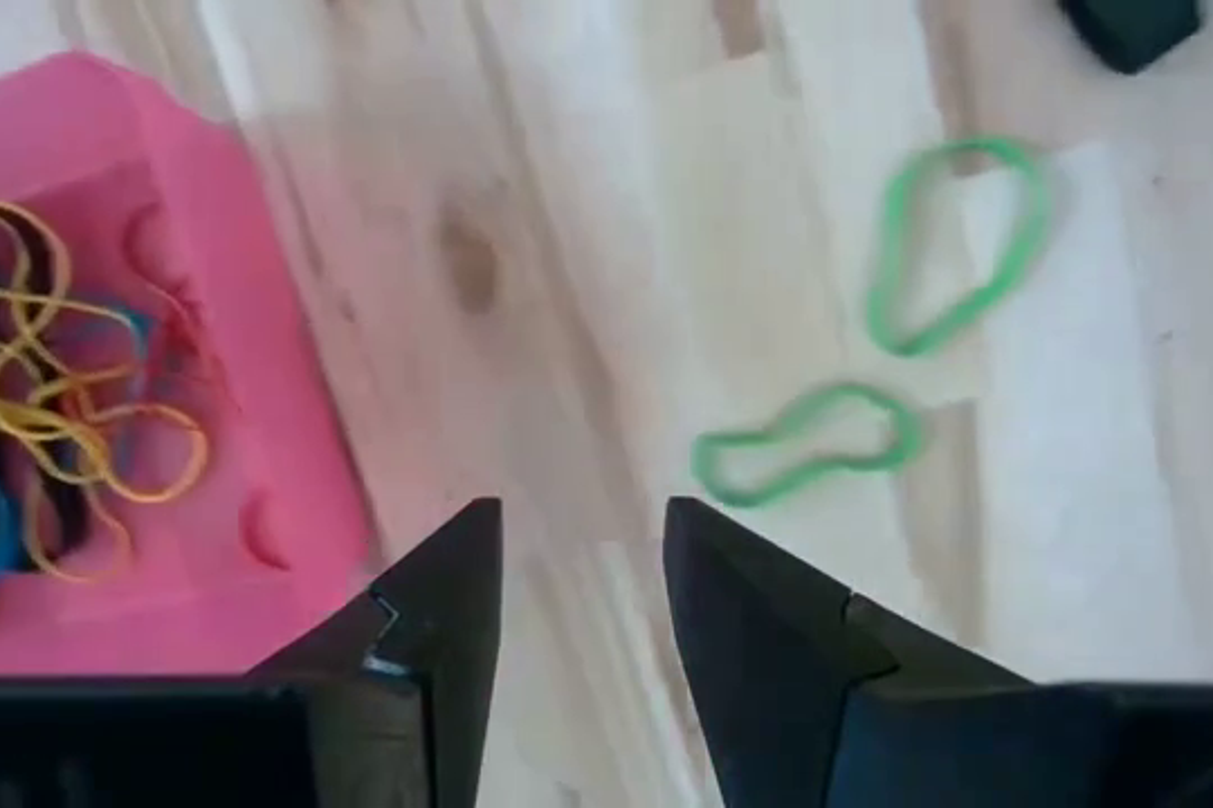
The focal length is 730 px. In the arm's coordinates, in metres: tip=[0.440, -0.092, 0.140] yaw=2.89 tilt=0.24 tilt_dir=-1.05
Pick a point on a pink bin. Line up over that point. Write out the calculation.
Pink bin: pixel (68, 138)
Spot straight below the gripper: (634, 391)
Error right in the image ≈ -0.181 m
Error up in the image ≈ 0.085 m
Image right, in the arm's axes = (cos(yaw), sin(yaw)) = (cos(2.89), sin(2.89)) = (-0.969, 0.249)
Image up, in the arm's axes = (-sin(yaw), cos(yaw)) = (-0.249, -0.969)
Move = error right · image right + error up · image up = -0.181 · (-0.969, 0.249) + 0.085 · (-0.249, -0.969) = (0.154, -0.127) m
New position = tip + move = (0.440, -0.092) + (0.154, -0.127) = (0.594, -0.219) m
Distance to move = √(0.154² + (-0.127)²) = 0.200 m
Already lined up (within 0.02 m)? 0.200 ≥ 0.02, so no
